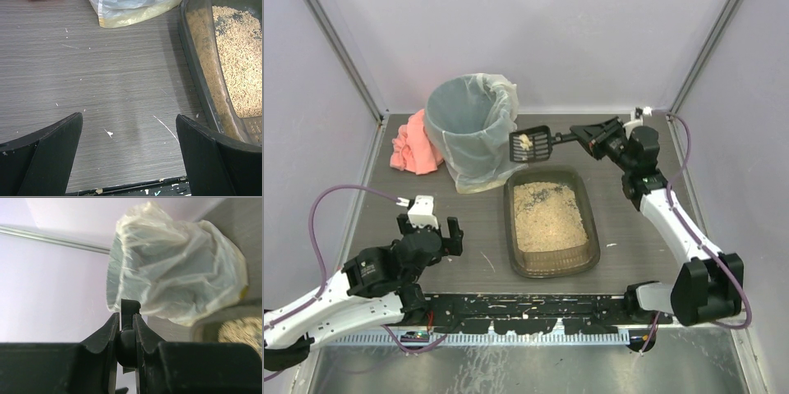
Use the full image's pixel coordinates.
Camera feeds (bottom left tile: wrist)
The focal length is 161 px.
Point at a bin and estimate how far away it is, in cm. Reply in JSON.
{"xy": [176, 267], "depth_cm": 35.9}
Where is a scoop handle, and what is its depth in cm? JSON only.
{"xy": [130, 307], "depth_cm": 21.0}
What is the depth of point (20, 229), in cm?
76.9
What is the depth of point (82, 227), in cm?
70.9
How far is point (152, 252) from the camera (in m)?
0.351
